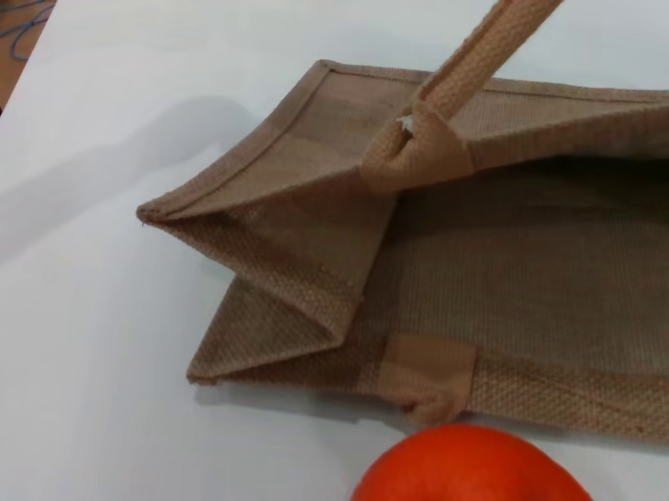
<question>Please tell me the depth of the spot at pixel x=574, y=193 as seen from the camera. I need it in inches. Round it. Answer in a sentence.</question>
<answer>From the viewpoint of this photo, the spot at pixel x=574, y=193 is 13in away.</answer>
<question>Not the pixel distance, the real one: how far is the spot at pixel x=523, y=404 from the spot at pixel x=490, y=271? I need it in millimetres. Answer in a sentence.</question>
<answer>The distance of the spot at pixel x=523, y=404 from the spot at pixel x=490, y=271 is about 66mm.</answer>
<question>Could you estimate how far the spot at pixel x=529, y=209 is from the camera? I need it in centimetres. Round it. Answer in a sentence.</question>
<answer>The spot at pixel x=529, y=209 has a depth from the camera of 32cm.</answer>
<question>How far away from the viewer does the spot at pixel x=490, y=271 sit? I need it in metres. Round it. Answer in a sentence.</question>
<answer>The spot at pixel x=490, y=271 lies at roughly 0.30m from the camera.</answer>
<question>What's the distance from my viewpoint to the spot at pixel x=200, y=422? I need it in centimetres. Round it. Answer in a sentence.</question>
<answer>The spot at pixel x=200, y=422 has a depth from the camera of 28cm.</answer>
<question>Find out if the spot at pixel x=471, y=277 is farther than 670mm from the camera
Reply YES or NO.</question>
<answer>NO</answer>
